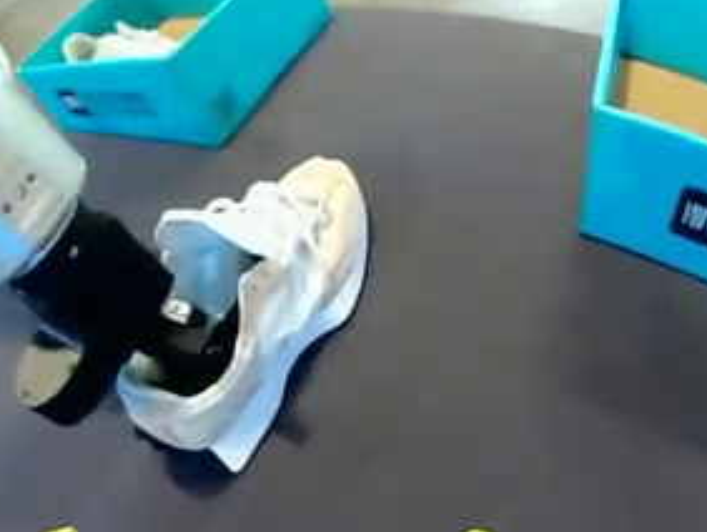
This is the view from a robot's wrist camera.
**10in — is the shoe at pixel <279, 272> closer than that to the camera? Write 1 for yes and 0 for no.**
0

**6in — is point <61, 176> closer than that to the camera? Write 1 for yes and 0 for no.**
0

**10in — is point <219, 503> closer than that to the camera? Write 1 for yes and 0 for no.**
0

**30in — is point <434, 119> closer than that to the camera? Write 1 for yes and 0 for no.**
1

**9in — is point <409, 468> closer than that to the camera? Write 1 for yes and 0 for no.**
0

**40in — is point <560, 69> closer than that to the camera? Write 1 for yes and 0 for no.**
1

